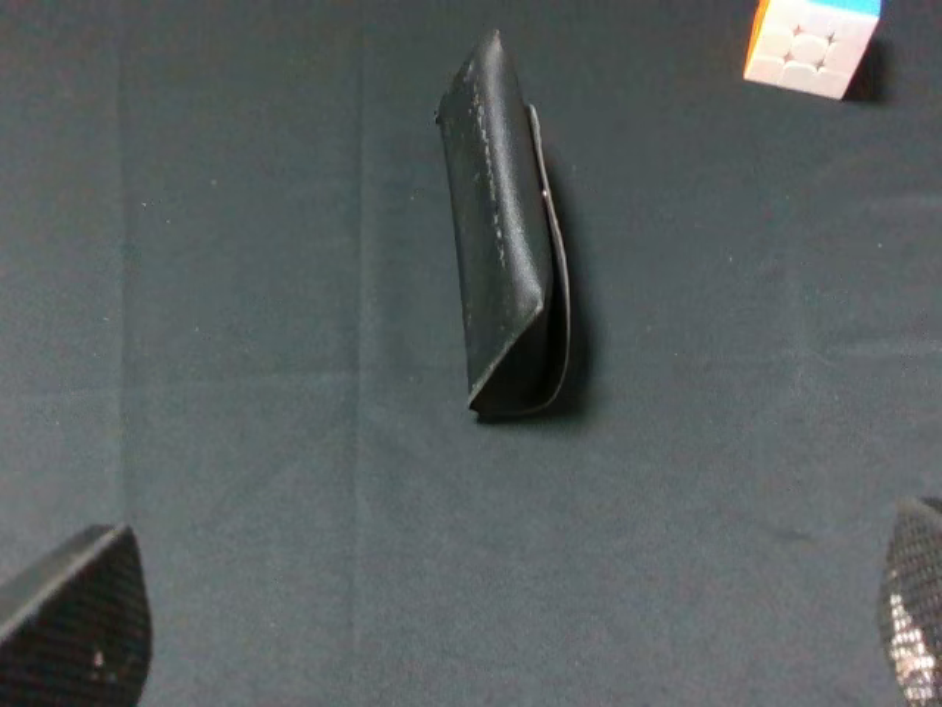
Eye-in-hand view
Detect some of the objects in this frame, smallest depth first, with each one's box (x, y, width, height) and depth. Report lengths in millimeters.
black leather glasses case: [437, 31, 133, 386], 356 mm
rubik's cube: [743, 0, 139, 100], 493 mm

